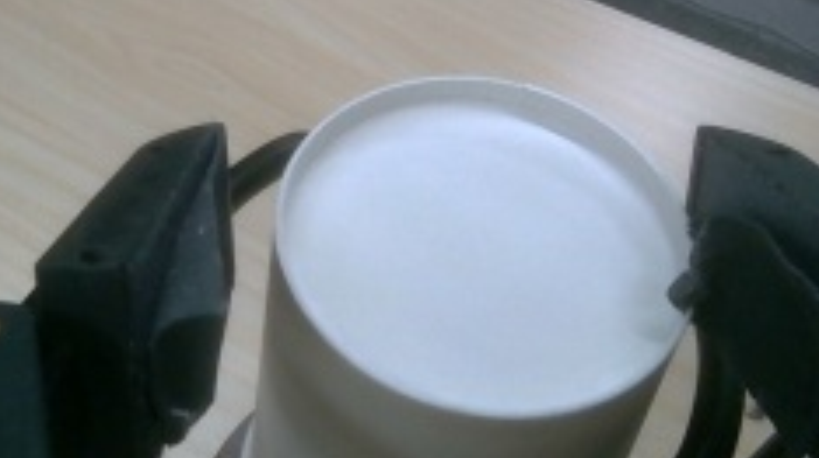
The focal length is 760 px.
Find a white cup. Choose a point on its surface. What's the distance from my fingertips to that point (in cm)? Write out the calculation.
Where the fingertips would meet: at (446, 180), depth: about 11.2 cm
White cup: at (474, 323), depth: about 8.3 cm
Ahead = object depth - fingertip depth = 8.3 - 11.2 = -2.9 cm
Right of the fingertips: about 0.1 cm
Down from the fingertips: about 1.4 cm
Distance = sqrt(ahead^2 + right^2 + down^2) = sqrt((-2.9)^2 + 0.1^2 + 1.4^2) = 3.2 cm
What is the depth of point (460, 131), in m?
0.104
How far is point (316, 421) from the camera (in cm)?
8.6
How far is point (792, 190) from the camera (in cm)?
8.0
